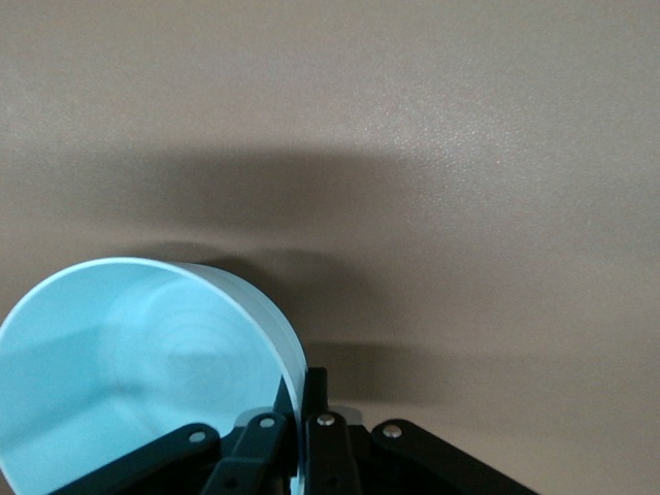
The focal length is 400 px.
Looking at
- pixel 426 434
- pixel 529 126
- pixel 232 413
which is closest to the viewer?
pixel 426 434

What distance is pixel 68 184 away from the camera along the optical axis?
0.538ft

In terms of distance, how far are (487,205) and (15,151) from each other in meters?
0.192

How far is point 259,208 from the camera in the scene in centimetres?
16.1

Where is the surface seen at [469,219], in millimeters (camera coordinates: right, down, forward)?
(54, -12, 156)

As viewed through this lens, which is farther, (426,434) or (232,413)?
(232,413)

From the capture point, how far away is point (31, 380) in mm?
143

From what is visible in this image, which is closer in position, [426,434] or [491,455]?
[426,434]

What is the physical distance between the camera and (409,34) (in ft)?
0.478

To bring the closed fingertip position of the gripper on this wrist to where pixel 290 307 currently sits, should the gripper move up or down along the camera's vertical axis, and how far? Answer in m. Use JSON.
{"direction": "up", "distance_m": 0.035}

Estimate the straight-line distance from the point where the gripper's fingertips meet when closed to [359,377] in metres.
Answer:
0.024

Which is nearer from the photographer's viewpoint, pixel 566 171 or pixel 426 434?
pixel 426 434

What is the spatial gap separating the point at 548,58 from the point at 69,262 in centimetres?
20.8

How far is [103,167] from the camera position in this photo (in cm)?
16.2

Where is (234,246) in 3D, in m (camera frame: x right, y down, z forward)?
(-0.040, -0.001, 0.164)

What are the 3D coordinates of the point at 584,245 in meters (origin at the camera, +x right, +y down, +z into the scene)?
(0.099, -0.001, 0.156)

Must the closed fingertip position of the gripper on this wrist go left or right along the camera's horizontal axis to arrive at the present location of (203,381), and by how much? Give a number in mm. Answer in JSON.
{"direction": "left", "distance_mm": 44}

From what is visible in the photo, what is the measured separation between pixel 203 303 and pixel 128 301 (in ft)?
0.101

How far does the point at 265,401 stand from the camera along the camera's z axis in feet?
0.549

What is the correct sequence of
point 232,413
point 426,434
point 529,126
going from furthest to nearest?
point 232,413, point 529,126, point 426,434

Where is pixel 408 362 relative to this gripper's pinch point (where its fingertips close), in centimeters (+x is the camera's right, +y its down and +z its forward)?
(4.3, -1.2, 0.5)

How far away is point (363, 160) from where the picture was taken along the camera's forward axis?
0.155 metres

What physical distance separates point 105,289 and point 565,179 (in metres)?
0.181

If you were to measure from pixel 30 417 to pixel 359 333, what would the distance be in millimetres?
125

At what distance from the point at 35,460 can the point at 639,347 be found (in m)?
0.233

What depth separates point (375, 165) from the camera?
15.5 centimetres

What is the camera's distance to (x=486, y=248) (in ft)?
0.519
